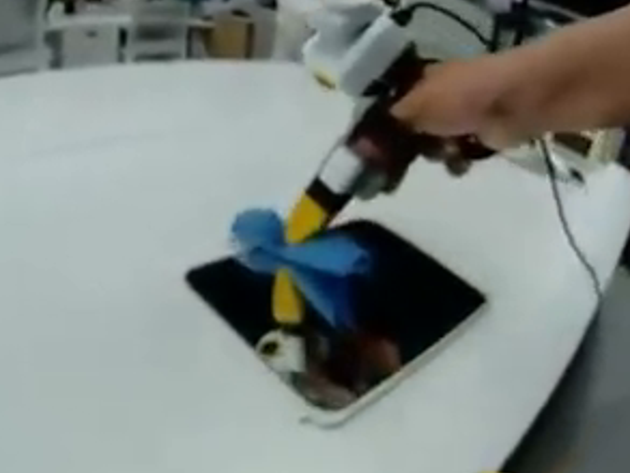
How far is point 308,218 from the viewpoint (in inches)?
14.13

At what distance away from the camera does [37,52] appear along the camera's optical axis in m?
1.762

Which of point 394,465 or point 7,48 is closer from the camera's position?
point 394,465

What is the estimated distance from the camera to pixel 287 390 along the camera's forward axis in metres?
0.269

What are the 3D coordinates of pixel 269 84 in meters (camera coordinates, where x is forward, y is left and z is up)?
(1.133, 0.101, 0.390)

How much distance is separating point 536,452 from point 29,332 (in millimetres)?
363

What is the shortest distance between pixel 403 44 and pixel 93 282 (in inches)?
11.38

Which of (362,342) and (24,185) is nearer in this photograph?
(362,342)

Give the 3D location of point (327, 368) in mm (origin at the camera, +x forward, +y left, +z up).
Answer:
(288, -10, -84)

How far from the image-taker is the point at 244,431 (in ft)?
0.773

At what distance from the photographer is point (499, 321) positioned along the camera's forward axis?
1.289 feet

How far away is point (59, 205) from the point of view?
15.99 inches

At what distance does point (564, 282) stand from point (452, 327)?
0.246 meters

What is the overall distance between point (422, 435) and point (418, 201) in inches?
15.12

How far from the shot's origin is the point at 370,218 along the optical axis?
0.518 meters

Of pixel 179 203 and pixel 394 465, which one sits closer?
pixel 394 465

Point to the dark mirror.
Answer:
(409,293)

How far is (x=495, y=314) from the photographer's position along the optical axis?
0.400 metres
